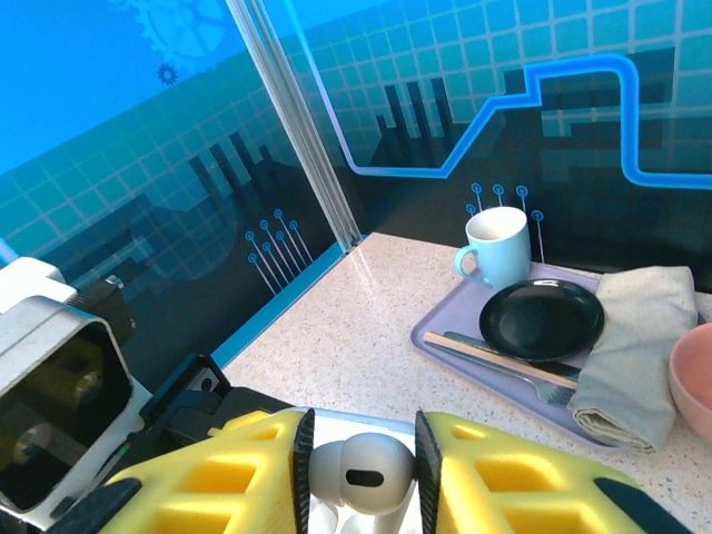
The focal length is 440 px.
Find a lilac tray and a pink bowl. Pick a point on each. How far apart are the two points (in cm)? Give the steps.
Lilac tray: at (456, 314), depth ≈ 64.1 cm
Pink bowl: at (691, 361), depth ≈ 41.1 cm
Offset across the image ≈ 17.5 cm
Depth offset = 64.1 - 41.1 = 23.0 cm
Straight-line distance = sqrt(offset across the image^2 + depth offset^2) = sqrt(17.5^2 + 23.0^2) = 28.9 cm
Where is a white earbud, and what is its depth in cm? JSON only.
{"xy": [364, 472], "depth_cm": 8.4}
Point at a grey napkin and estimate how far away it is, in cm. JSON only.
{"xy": [621, 405], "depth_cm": 40.5}
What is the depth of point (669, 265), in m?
0.543
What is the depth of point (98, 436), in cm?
13.3
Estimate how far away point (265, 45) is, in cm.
74.4
